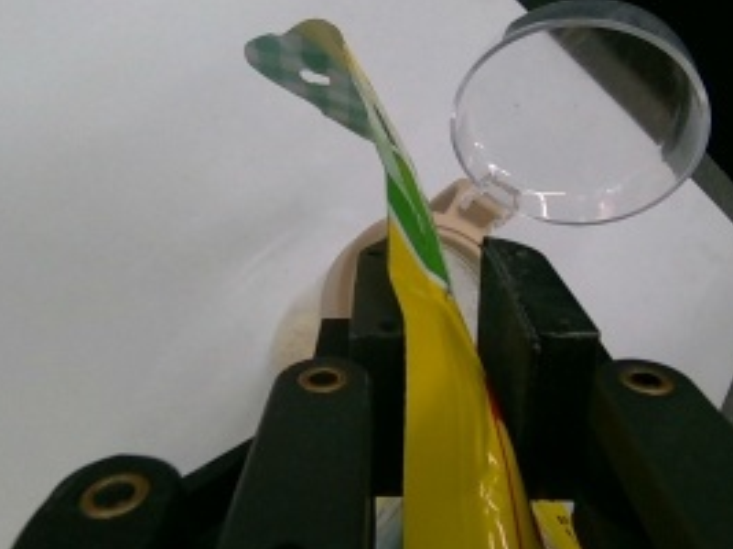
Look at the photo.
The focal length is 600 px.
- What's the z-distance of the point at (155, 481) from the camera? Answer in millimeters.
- That's 62 mm.
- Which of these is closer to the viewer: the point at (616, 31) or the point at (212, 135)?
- The point at (616, 31) is closest.
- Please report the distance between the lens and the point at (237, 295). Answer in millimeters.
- I'd estimate 283 mm.
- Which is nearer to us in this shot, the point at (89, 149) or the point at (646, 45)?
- The point at (646, 45) is nearer.
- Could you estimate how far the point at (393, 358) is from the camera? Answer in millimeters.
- 85 mm from the camera.
